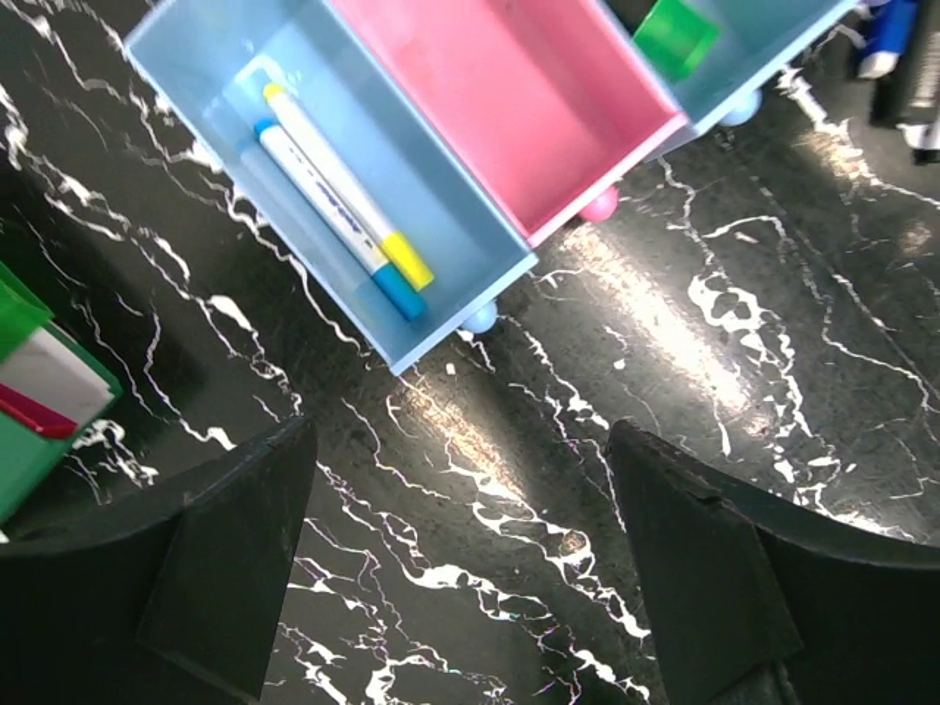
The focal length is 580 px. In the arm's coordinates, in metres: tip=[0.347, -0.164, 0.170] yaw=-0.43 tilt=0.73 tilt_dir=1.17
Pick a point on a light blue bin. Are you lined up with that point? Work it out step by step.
Light blue bin: pixel (210, 55)
Where the gripper would land if it went straight down: (474, 354)
Offset right in the image ≈ -0.122 m
Offset up in the image ≈ 0.140 m
Image right, in the arm's axes = (cos(yaw), sin(yaw)) = (cos(-0.43), sin(-0.43)) = (0.909, -0.417)
Image up, in the arm's axes = (-sin(yaw), cos(yaw)) = (0.417, 0.909)
Move = offset right * image right + offset up * image up = -0.122 * (0.909, -0.417) + 0.140 * (0.417, 0.909) = (-0.053, 0.178) m
Goal = tip + move = (0.347, -0.164) + (-0.053, 0.178) = (0.294, 0.014) m
Distance to move = sqrt((-0.053)^2 + 0.178^2) = 0.186 m
Lined up (within 0.02 m)? 0.186 >= 0.02, so no
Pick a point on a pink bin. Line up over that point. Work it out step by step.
Pink bin: pixel (536, 88)
Where the gripper would land if it went straight down: (474, 354)
Offset right in the image ≈ 0.029 m
Offset up in the image ≈ 0.134 m
Image right, in the arm's axes = (cos(yaw), sin(yaw)) = (cos(-0.43), sin(-0.43)) = (0.909, -0.417)
Image up, in the arm's axes = (-sin(yaw), cos(yaw)) = (0.417, 0.909)
Move = offset right * image right + offset up * image up = 0.029 * (0.909, -0.417) + 0.134 * (0.417, 0.909) = (0.082, 0.110) m
Goal = tip + move = (0.347, -0.164) + (0.082, 0.110) = (0.429, -0.054) m
Distance to move = sqrt(0.082^2 + 0.110^2) = 0.137 m
Lined up already (within 0.02 m)? 0.137 >= 0.02, so no
